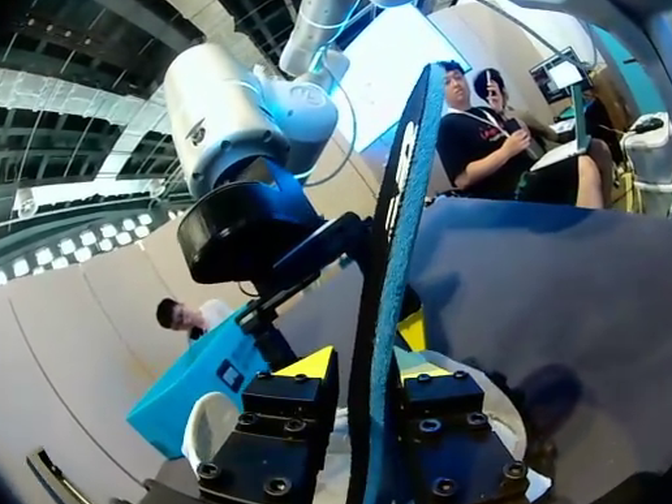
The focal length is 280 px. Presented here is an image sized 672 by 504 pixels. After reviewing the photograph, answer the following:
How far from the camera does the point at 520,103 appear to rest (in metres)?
1.657

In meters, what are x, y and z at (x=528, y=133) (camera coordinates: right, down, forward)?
(0.890, -0.559, 0.973)

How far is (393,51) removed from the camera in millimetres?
1366

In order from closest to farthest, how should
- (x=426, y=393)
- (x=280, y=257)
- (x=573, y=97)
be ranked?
(x=426, y=393), (x=280, y=257), (x=573, y=97)

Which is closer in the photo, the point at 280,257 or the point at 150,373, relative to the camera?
the point at 280,257

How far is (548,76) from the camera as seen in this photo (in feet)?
4.557

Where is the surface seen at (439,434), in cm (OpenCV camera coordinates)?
(2.7, 5.0, 5.9)

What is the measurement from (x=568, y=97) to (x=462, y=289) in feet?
7.655

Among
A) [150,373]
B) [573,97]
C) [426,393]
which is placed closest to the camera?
[426,393]

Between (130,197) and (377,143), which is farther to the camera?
(130,197)

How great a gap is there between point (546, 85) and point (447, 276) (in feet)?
7.794

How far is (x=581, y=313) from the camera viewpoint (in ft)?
0.546

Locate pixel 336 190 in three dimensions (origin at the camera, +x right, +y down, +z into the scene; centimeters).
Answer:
(0.1, -51.2, 227.1)

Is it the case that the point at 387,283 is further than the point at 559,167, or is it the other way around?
the point at 559,167

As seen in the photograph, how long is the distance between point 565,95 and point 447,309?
7.797 feet

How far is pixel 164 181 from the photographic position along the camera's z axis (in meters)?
5.847

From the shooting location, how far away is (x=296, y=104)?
279mm

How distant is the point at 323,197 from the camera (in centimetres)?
229.5

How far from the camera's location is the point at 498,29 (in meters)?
1.543

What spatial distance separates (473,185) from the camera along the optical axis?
1.093m

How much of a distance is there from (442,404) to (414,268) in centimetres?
49.1

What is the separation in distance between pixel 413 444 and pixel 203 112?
9.81 inches

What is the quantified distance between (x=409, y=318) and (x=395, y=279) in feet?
0.321
